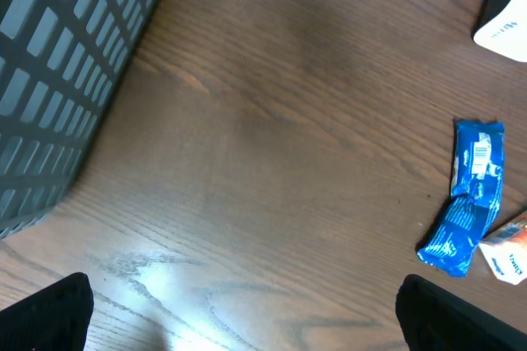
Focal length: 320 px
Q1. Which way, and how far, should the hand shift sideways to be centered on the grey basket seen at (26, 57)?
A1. Approximately 4.7 in left.

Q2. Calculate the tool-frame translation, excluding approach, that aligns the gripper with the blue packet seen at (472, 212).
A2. You'd move 10.6 in right and 4.9 in down.

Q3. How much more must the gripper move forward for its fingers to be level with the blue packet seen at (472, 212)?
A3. 9.7 in in the pointing direction.

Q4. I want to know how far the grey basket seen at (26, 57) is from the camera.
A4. I'd estimate 6.9 in.

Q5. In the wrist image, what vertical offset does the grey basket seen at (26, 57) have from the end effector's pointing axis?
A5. A correction of 2.2 in up.

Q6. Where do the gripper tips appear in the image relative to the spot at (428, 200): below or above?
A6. In the image, the gripper tips are below the spot at (428, 200).

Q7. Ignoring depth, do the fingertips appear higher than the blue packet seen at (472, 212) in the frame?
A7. No.

